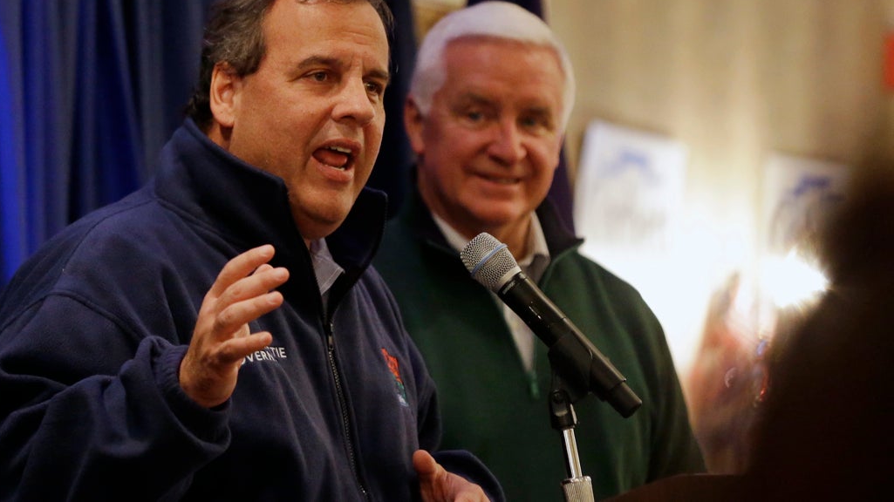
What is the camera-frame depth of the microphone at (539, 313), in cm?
410.7
